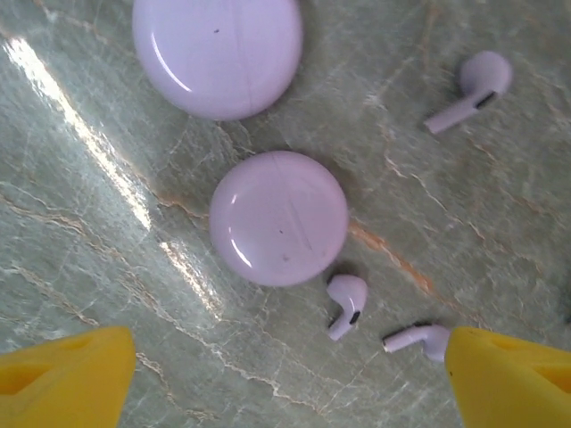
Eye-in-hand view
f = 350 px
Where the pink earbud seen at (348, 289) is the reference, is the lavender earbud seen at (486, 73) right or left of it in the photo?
right

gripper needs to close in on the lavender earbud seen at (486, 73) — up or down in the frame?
up

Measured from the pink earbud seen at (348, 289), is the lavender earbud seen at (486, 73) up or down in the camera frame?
up

